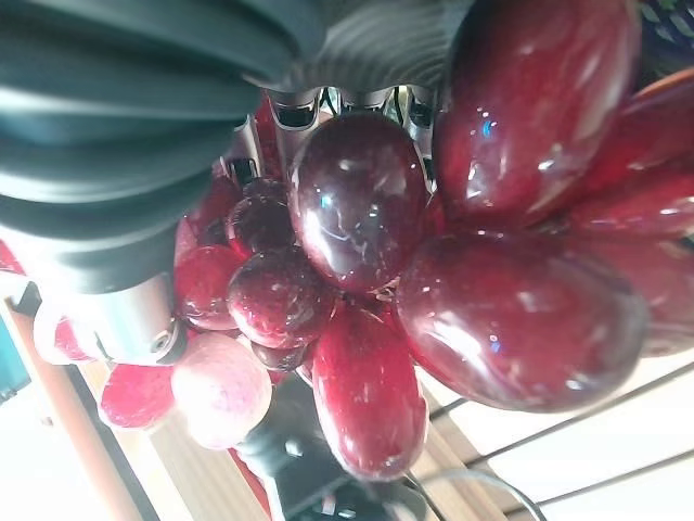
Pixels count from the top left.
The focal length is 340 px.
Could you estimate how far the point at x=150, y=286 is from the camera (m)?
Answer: Close to 0.081 m.
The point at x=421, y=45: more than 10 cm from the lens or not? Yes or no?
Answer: no
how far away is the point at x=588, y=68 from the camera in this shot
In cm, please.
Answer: 5.5 cm from the camera.
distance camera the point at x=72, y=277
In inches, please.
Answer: Roughly 2.7 in.
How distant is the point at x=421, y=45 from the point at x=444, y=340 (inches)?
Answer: approx 2.3 in
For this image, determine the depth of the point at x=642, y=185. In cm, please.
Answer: 6.1 cm or so.
